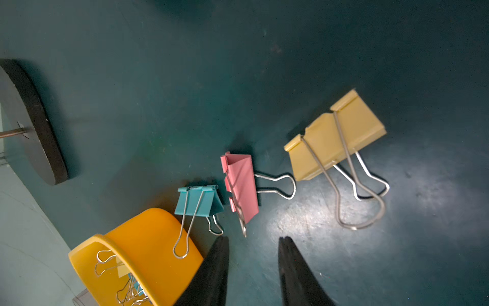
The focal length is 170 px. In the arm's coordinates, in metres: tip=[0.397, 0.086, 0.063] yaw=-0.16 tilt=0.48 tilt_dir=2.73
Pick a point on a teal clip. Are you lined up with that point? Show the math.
Teal clip: pixel (198, 200)
Spot straight below the gripper: (250, 247)
Offset right in the picture ≈ -0.077 m
Offset up in the picture ≈ -0.020 m (as if seen from straight overhead; perspective puts the point's pixel above the landing spot)
Picture right, in the arm's axes = (cos(yaw), sin(yaw)) = (cos(-0.16), sin(-0.16)) = (0.987, -0.159)
Picture up, in the arm's axes = (-sin(yaw), cos(yaw)) = (0.159, 0.987)
Move = offset right * picture right + offset up * picture up = -0.077 * (0.987, -0.159) + (-0.020) * (0.159, 0.987) = (-0.079, -0.007) m
New position = tip + move = (0.397, 0.086) + (-0.079, -0.007) = (0.318, 0.079) m
Distance to move = sqrt((-0.079)^2 + (-0.007)^2) = 0.079 m
Lined up (within 0.02 m)? 0.079 >= 0.02, so no
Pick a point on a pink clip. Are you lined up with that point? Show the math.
Pink clip: pixel (243, 185)
Spot straight below the gripper: (250, 247)
Offset right in the picture ≈ -0.027 m
Offset up in the picture ≈ 0.009 m
Picture right, in the arm's axes = (cos(yaw), sin(yaw)) = (cos(-0.16), sin(-0.16)) = (0.987, -0.159)
Picture up, in the arm's axes = (-sin(yaw), cos(yaw)) = (0.159, 0.987)
Move = offset right * picture right + offset up * picture up = -0.027 * (0.987, -0.159) + 0.009 * (0.159, 0.987) = (-0.025, 0.013) m
New position = tip + move = (0.397, 0.086) + (-0.025, 0.013) = (0.372, 0.099) m
Distance to move = sqrt((-0.025)^2 + 0.013^2) = 0.028 m
Lined up (within 0.02 m)? 0.028 >= 0.02, so no
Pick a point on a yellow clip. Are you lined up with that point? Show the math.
Yellow clip: pixel (333, 135)
Spot straight below the gripper: (250, 247)
Offset right in the picture ≈ 0.031 m
Offset up in the picture ≈ 0.055 m
Picture right, in the arm's axes = (cos(yaw), sin(yaw)) = (cos(-0.16), sin(-0.16)) = (0.987, -0.159)
Picture up, in the arm's axes = (-sin(yaw), cos(yaw)) = (0.159, 0.987)
Move = offset right * picture right + offset up * picture up = 0.031 * (0.987, -0.159) + 0.055 * (0.159, 0.987) = (0.039, 0.049) m
New position = tip + move = (0.397, 0.086) + (0.039, 0.049) = (0.436, 0.135) m
Distance to move = sqrt(0.039^2 + 0.049^2) = 0.063 m
Lined up (within 0.02 m)? 0.063 >= 0.02, so no
